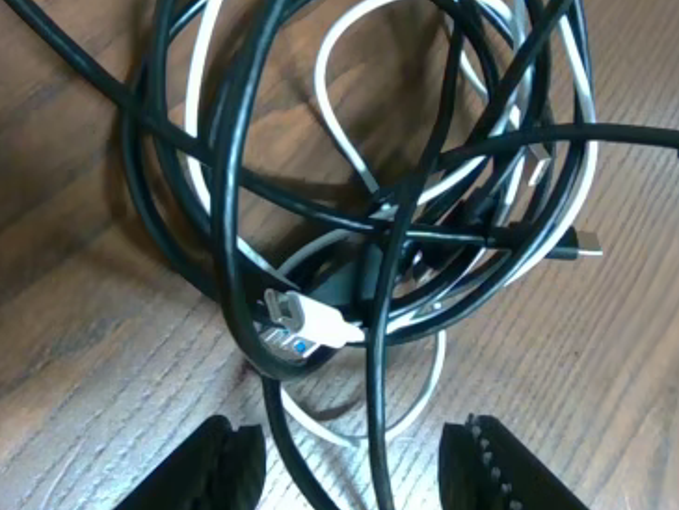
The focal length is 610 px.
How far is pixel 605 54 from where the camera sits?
0.24 metres

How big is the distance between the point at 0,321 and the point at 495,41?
17.9 centimetres

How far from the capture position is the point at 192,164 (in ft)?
0.50

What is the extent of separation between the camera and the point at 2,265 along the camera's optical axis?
0.14 metres

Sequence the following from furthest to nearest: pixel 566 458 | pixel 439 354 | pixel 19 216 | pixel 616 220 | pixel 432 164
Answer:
pixel 616 220
pixel 566 458
pixel 439 354
pixel 432 164
pixel 19 216

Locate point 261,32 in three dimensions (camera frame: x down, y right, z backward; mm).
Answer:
(-39, -14, -105)

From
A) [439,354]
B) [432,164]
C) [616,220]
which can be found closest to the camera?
[432,164]

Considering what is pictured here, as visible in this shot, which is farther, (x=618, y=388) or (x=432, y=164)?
(x=618, y=388)

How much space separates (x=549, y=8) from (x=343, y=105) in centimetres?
6.6

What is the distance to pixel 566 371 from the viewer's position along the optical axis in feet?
0.73

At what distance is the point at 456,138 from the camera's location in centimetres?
20.5

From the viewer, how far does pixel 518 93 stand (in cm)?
17.4

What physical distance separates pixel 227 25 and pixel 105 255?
0.238 feet

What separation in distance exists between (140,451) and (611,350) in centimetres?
17.6

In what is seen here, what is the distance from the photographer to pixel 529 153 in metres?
0.18

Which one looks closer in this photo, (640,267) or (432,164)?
(432,164)

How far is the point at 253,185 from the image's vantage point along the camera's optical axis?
0.16m

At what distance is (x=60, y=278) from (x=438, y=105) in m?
0.13

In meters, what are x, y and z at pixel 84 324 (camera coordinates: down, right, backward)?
(0.017, -0.062, -0.148)

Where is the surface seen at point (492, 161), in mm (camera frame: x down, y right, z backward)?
(-28, 44, -175)

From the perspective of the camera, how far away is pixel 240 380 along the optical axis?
0.17m

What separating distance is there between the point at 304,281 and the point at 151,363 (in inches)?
1.75
